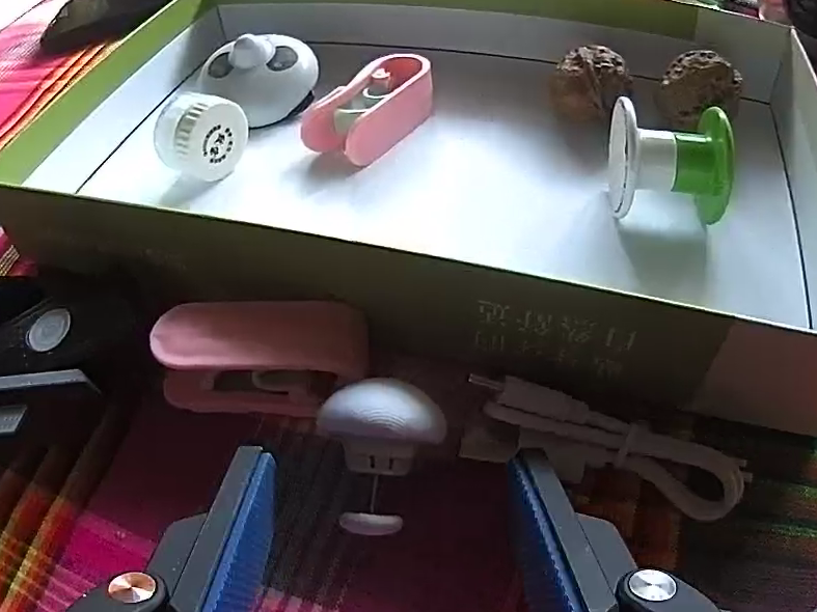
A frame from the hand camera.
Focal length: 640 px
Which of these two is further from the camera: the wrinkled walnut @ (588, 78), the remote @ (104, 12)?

remote

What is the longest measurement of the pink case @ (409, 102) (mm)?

47

